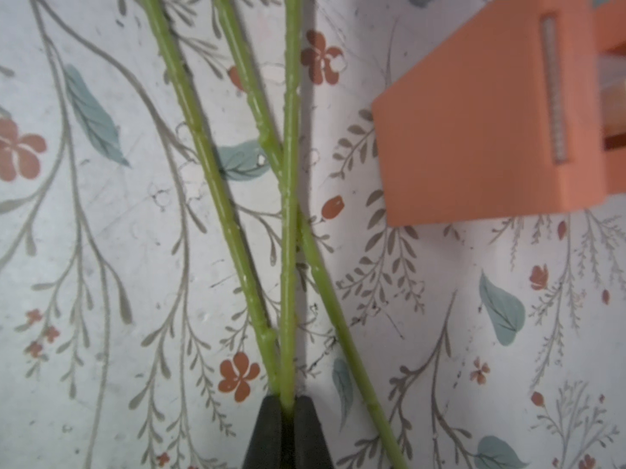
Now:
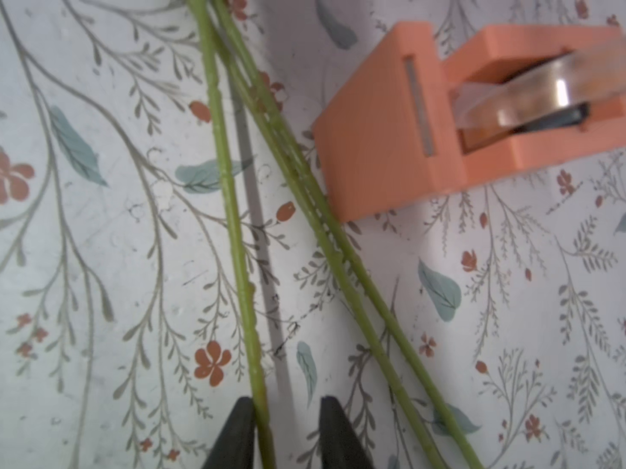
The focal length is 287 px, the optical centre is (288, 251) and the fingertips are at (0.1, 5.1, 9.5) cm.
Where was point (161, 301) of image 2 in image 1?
[186, 304]
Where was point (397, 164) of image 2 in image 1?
[502, 168]
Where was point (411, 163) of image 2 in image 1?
[530, 168]
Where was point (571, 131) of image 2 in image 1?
out of view
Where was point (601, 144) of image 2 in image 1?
out of view
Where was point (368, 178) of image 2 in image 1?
[449, 179]
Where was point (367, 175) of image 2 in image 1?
[449, 175]
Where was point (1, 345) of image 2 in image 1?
[9, 343]
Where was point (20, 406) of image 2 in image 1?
[29, 410]
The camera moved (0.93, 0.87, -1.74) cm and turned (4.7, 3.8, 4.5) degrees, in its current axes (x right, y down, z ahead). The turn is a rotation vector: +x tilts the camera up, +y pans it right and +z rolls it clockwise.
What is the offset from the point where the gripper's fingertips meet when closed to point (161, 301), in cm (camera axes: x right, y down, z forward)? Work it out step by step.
Match in image 1: (186, 304)
Lens distortion: small
With the camera's turn undone = (186, 304) rotated by (-4.7, -3.8, -4.5) degrees = (167, 340)
Parallax in y = 340 − 301 = 39 px
Pixels from centre = 340 − 251 = 89 px
Depth = (focal length × move down − pixels from centre × move ahead) / parallax = (287 × 0.87 − 89 × (-1.74)) / 39 = (249.69 − (-154.86)) / 39 = 404.55 / 39 = 10.4 cm
Right of the camera = (x − centre x) × depth / focal length = (161 − 288) × 10.4 / 287 = -4.6 cm
Down from the camera = (y − centre y) × depth / focal length = (301 − 251) × 10.4 / 287 = 1.8 cm
Offset = (right, down, depth) − fingertips = (-4.6, 1.8, 10.4) − (0.1, 5.1, 9.5) = (-4.7, -3.3, 0.9) cm
Would closing now pinch that exact spot? no
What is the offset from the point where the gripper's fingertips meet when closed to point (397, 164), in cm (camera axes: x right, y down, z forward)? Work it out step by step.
Match in image 1: (502, 168)
Lens distortion: small
With the camera's turn undone = (502, 168) rotated by (-4.7, -3.8, -4.5) degrees = (464, 181)
Parallax in x = 464 − 397 = 67 px
Pixels from centre = 464 − 288 = 176 px
Depth = (focal length × move right − pixels from centre × move ahead) / parallax = (287 × 0.93 − 176 × (-1.74)) / 67 = (266.91 − (-306.24)) / 67 = 573.15 / 67 = 8.6 cm
Right of the camera ≈ 3.2 cm
Down from the camera ≈ -2.4 cm
Offset = (right, down, depth) − fingertips = (3.2, -2.4, 8.6) − (0.1, 5.1, 9.5) = (3.1, -7.5, -0.9) cm
Would closing now pinch that exact spot? no
